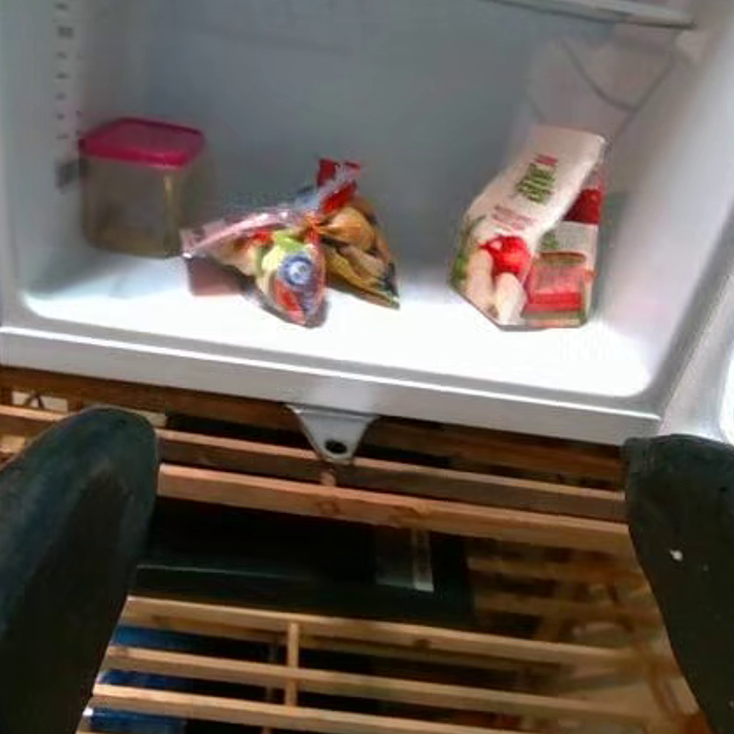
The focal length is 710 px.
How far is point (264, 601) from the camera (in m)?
0.512
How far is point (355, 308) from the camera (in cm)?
44.6
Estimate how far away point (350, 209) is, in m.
0.447
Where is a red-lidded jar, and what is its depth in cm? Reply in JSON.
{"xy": [137, 187], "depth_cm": 43.9}
